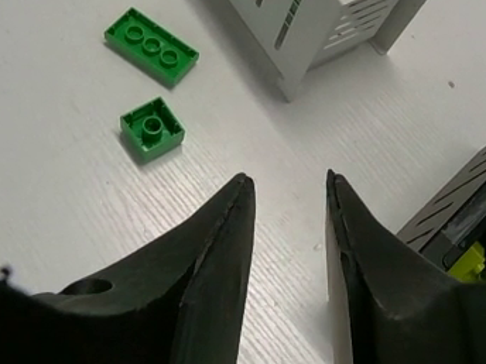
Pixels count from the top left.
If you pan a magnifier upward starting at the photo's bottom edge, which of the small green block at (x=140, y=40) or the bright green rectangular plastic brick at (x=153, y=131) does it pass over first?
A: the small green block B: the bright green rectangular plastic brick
B
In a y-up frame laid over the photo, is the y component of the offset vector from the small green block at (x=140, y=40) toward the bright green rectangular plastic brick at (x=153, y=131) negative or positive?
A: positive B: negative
B
